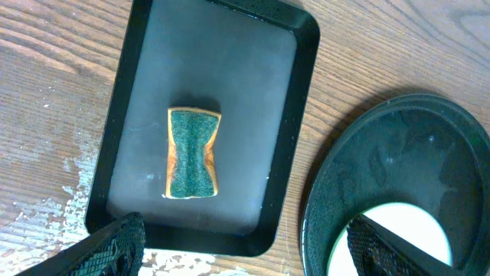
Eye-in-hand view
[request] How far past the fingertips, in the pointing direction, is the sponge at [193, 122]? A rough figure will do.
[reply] The sponge at [193, 122] is 159 mm ahead.
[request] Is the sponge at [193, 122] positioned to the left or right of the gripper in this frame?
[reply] Left for the sponge at [193, 122].
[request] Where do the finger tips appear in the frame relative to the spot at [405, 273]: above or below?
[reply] In the frame, the finger tips are above the spot at [405, 273].
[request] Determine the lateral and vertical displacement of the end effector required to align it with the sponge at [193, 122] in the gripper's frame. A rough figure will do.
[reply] It's 54 mm to the left and 23 mm down.
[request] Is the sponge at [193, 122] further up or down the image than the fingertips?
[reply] The sponge at [193, 122] is further up in the image.
